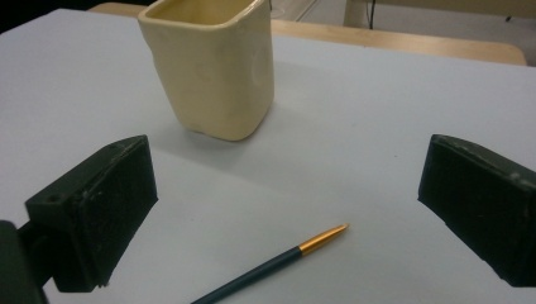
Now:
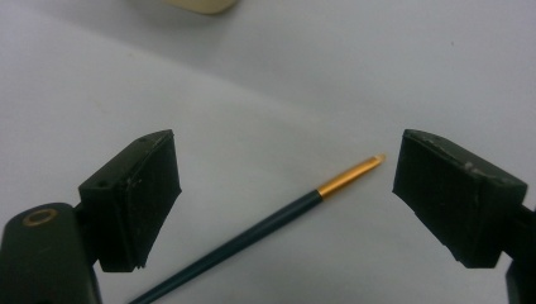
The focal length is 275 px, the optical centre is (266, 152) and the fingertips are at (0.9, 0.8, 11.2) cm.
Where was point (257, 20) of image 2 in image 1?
[271, 141]
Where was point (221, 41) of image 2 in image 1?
[242, 155]
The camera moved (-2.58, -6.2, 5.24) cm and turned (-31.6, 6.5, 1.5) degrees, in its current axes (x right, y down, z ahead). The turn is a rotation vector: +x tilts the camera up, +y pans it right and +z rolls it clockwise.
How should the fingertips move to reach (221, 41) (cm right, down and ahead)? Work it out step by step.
In image 1: (242, 155)
Lens distortion: small
With the camera's turn undone = (242, 155) rotated by (31.6, -6.5, -1.5) degrees = (200, -14)
Parallax in y = -14 - 41 = -55 px
Pixels from centre = -14 - 152 = -166 px
Depth = (focal length * move down - pixels from centre * move ahead) / parallax = (275 * (-6.2) - (-166) * 5.24) / (-55) = (-1705 - (-869.84)) / (-55) = -835.16 / (-55) = 15.2 cm
Right of the camera = (x - centre x) * depth / focal length = (221 - 266) * 15.2 / 275 = -2.5 cm
Down from the camera = (y - centre y) * depth / focal length = (41 - 152) * 15.2 / 275 = -6.1 cm
From the fingertips = (right, down, depth) - fingertips = (-2.5, -6.1, 15.2) - (0.9, 0.8, 11.2) = (-3.4, -6.9, 4.0) cm
Between the fingers? no
